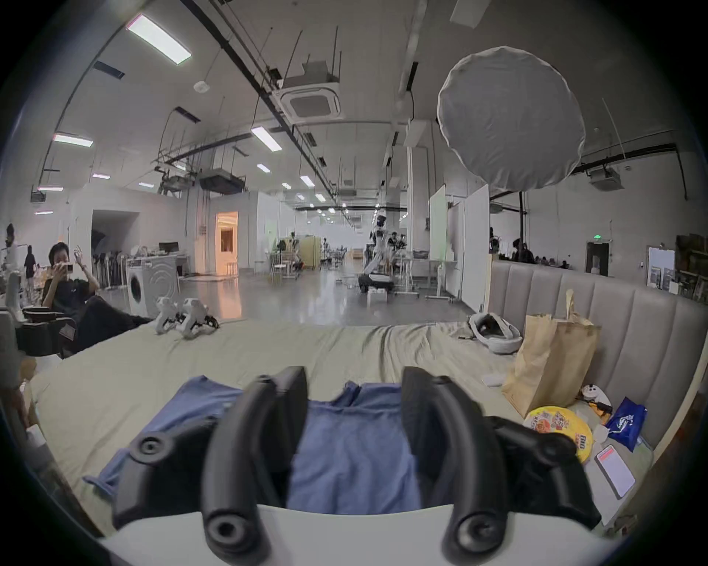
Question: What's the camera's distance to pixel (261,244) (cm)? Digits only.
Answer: 679

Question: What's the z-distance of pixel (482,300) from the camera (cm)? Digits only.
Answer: 242

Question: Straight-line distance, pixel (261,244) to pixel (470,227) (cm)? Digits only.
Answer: 639

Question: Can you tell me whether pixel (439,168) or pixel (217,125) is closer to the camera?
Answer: pixel (217,125)

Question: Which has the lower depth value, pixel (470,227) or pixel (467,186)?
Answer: pixel (470,227)

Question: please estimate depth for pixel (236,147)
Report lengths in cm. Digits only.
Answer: 530

